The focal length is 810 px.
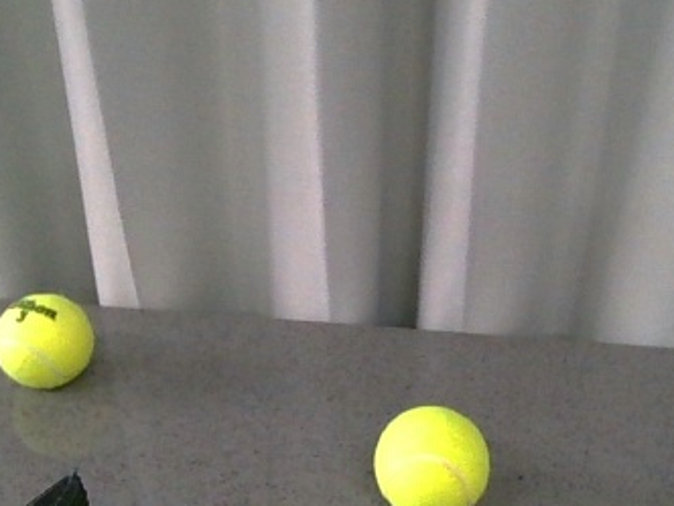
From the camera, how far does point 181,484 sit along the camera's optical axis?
501 mm

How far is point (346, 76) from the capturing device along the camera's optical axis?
587 mm

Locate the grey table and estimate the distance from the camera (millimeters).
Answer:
[672,437], 545 millimeters

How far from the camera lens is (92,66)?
59.0 centimetres

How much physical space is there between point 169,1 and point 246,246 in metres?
0.20

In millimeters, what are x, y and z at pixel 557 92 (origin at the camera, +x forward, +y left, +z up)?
(593, -159, 115)

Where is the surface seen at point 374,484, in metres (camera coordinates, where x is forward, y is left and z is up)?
(0.501, -0.024, -0.146)

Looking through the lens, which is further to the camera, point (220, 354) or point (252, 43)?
point (220, 354)

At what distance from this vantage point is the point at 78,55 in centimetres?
59.1

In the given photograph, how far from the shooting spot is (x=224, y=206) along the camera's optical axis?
67.7 centimetres

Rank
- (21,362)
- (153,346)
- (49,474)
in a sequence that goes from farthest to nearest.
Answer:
1. (153,346)
2. (21,362)
3. (49,474)

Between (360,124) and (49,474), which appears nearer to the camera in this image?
(49,474)

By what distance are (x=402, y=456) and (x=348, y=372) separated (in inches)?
6.85

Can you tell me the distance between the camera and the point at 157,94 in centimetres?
61.9

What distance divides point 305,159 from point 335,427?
0.662 ft

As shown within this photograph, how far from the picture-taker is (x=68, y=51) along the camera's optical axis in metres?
0.59

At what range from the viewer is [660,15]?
56.0cm

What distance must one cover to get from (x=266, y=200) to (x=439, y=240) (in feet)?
0.46
